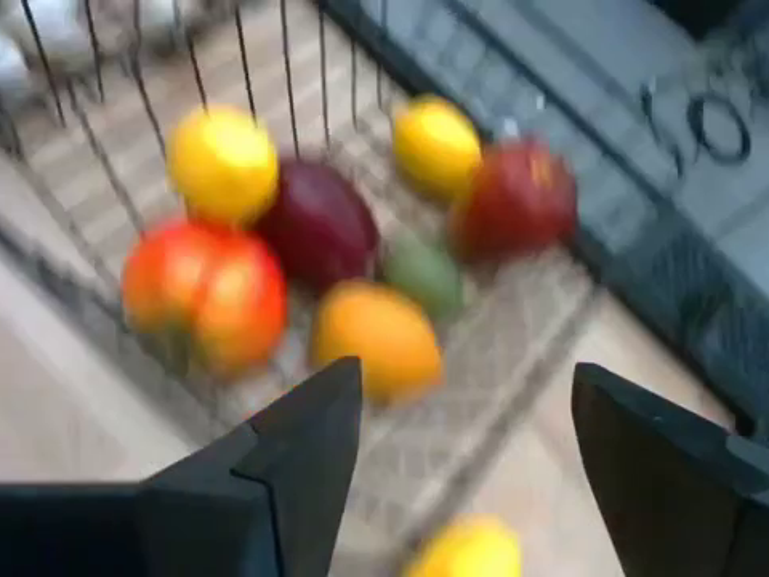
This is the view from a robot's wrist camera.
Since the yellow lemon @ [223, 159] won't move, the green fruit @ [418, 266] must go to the left in the image to meet it.
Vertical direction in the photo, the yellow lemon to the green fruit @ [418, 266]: down.
